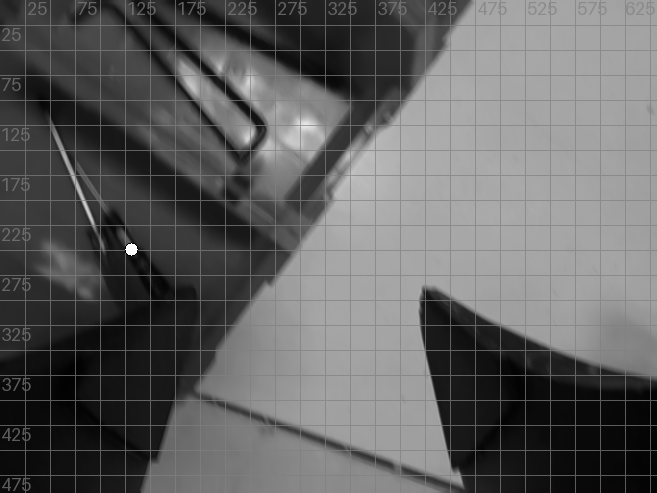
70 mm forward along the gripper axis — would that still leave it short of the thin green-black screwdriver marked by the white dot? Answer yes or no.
yes
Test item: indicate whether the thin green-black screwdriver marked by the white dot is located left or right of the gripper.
left
